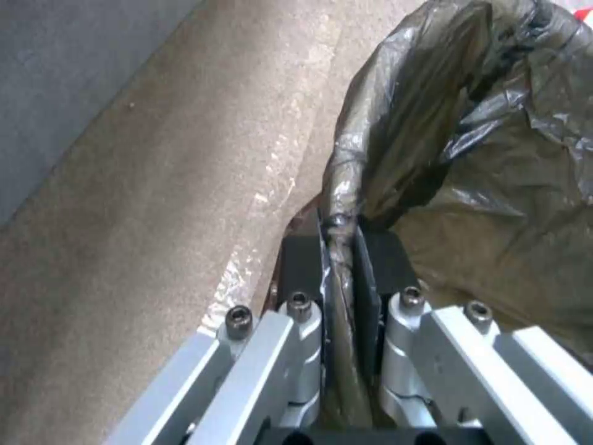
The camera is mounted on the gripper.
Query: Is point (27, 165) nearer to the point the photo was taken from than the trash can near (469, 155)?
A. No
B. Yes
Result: A
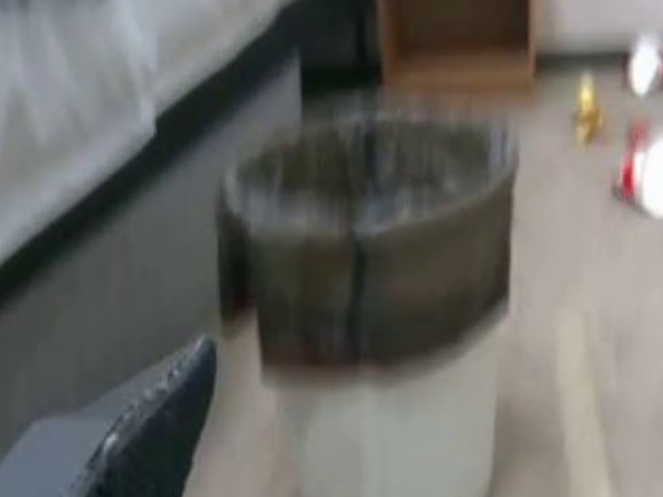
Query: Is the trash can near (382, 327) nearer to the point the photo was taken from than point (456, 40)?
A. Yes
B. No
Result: A
